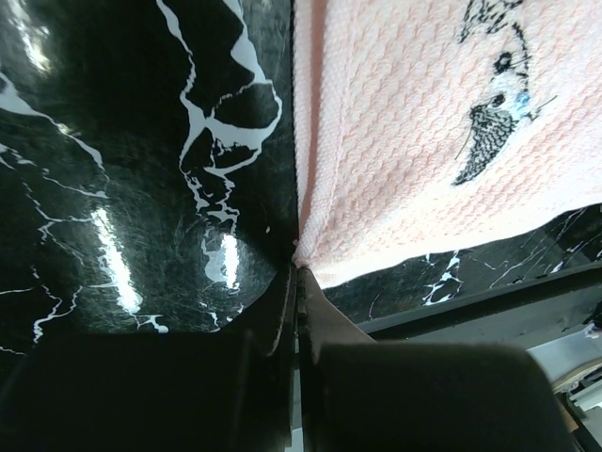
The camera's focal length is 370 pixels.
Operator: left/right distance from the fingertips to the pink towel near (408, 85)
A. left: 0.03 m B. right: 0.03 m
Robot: B.
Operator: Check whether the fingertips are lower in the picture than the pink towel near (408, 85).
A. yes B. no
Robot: A.
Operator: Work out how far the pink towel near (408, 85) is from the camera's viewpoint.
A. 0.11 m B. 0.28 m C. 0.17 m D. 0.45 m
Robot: A.
